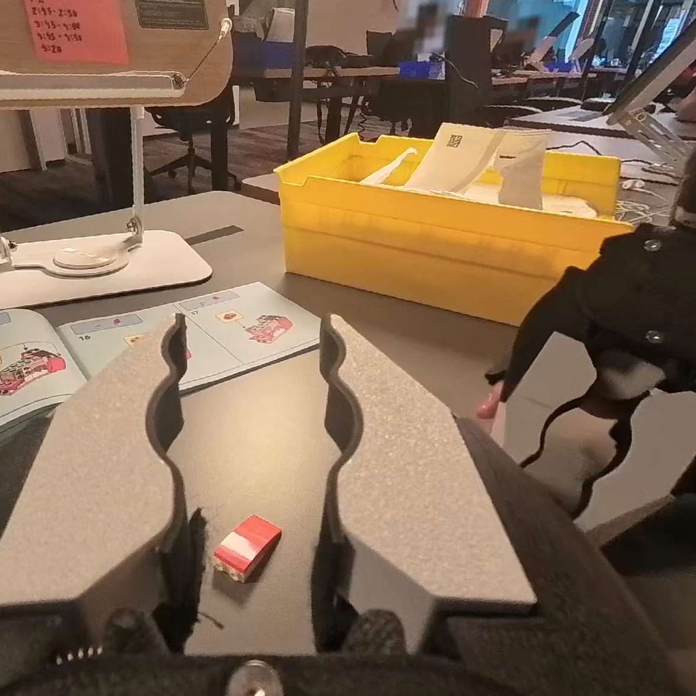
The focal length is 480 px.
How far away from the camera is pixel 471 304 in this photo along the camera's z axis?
44.6 cm

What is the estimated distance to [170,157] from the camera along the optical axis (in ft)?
12.71

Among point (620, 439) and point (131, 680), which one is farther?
point (620, 439)

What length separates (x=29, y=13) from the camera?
340 mm

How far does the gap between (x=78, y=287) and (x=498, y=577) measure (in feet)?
1.43

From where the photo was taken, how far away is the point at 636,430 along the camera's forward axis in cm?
22.4

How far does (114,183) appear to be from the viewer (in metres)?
2.71

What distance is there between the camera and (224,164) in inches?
98.55

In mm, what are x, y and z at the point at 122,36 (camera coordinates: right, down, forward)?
(-197, -268, 392)

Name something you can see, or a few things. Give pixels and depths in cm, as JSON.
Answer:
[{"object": "yellow bin", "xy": [431, 253], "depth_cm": 43.1}, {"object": "grey table", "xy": [461, 352], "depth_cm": 39.8}, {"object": "white stand", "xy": [85, 266], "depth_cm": 42.6}, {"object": "red-and-white brick", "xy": [248, 546], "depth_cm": 20.3}]

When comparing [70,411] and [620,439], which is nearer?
[70,411]

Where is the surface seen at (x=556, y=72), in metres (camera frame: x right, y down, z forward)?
(1.820, -2.530, 4.991)

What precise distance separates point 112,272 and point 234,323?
0.15 m

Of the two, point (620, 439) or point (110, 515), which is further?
point (620, 439)

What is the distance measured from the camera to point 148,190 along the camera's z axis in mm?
2819

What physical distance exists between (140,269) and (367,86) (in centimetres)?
275.9

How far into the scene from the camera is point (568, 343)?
0.24 metres

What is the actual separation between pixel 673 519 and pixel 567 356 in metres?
0.11
